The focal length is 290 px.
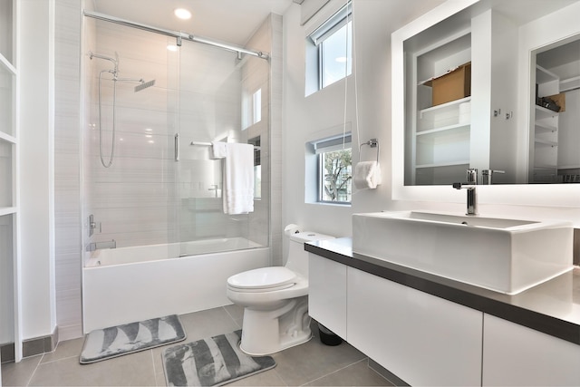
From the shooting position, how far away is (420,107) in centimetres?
153

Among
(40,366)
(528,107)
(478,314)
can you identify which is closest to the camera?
(478,314)

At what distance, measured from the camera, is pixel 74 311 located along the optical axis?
202 centimetres

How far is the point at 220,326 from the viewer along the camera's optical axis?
2162mm

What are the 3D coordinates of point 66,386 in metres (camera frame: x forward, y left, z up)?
(1.51, 1.17, -1.01)

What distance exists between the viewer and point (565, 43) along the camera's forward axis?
1027mm

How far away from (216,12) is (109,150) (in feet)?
5.35

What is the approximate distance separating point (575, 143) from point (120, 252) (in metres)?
3.15

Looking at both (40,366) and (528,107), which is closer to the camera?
(528,107)

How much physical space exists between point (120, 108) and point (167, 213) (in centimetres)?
108

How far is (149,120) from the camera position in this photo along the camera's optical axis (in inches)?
112

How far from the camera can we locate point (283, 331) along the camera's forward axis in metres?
1.95

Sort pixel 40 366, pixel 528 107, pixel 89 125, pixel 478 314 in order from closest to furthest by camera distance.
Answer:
pixel 478 314 → pixel 528 107 → pixel 40 366 → pixel 89 125

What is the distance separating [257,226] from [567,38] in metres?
2.39

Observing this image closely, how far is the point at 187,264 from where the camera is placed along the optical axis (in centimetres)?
243

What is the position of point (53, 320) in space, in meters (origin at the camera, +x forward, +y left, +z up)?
(1.92, 1.58, -0.84)

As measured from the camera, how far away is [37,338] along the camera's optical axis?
1.83 meters

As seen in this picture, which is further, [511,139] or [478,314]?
[511,139]

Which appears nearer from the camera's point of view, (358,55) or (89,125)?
(358,55)

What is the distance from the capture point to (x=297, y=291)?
1.82 meters

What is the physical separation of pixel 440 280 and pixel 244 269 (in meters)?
2.09

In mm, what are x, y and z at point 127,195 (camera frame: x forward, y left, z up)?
(2777, 1567, -17)

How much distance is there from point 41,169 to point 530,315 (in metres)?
2.49
